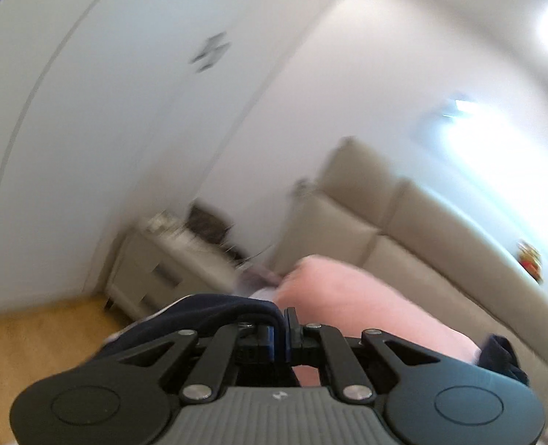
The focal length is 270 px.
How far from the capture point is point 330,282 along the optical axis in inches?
15.91

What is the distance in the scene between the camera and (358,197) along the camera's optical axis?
982 mm

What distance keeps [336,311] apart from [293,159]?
1.04 m

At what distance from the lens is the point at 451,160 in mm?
1143

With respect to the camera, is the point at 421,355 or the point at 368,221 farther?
the point at 368,221

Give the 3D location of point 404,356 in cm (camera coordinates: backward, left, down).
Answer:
(-7.4, -4.3, 4.4)

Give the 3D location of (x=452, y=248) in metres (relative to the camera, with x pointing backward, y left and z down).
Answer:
(-0.878, -0.692, 0.094)

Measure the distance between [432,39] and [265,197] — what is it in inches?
56.83

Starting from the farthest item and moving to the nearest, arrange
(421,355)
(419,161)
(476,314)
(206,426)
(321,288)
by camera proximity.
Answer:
(419,161)
(476,314)
(321,288)
(421,355)
(206,426)

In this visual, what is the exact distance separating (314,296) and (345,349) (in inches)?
12.18

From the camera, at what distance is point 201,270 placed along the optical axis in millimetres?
996

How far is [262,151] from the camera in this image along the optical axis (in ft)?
4.35

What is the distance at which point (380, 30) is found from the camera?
4.015 feet

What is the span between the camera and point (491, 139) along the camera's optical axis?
1088 millimetres

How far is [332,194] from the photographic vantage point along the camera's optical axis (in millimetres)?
1018

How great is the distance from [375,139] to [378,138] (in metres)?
0.02

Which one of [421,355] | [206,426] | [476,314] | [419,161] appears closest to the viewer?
[206,426]

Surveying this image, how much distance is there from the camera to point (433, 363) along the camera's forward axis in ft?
0.21

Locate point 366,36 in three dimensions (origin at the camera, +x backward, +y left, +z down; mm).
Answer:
(-1239, -532, -1099)

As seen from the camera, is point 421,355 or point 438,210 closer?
point 421,355

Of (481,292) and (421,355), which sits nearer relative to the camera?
(421,355)

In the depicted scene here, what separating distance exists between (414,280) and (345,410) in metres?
0.98

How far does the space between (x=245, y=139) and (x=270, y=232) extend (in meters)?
0.49
